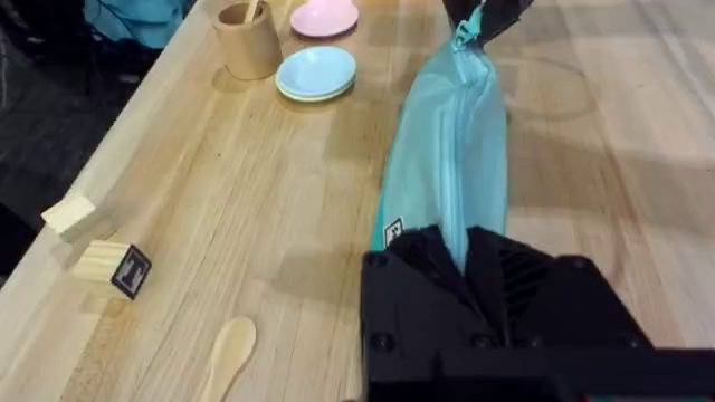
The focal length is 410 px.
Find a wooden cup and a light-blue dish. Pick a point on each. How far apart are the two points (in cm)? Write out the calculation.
Wooden cup: pixel (248, 41), depth ~ 39.1 cm
Light-blue dish: pixel (316, 73), depth ~ 40.7 cm
Gap in the image plane ~ 6.9 cm
Depth gap = 40.7 - 39.1 = 1.6 cm
Distance = sqrt(gap in the image plane**2 + depth gap**2) = sqrt(6.9**2 + 1.6**2) = 7.1 cm
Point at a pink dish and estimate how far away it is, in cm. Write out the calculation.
Pixel: (325, 17)
Edges: (289, 19), (358, 19)
Apparent span = 358 - 289 = 69 px
Actual span ~ 7.9 cm
Distance from the camera = focal length * actual span / apparent span = 410 * 7.9 / 69 = 46.9 cm
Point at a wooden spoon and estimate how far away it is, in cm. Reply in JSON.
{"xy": [229, 352], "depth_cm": 25.0}
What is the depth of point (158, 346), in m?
0.258
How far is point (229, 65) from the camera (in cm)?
41.8
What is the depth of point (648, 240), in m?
0.277
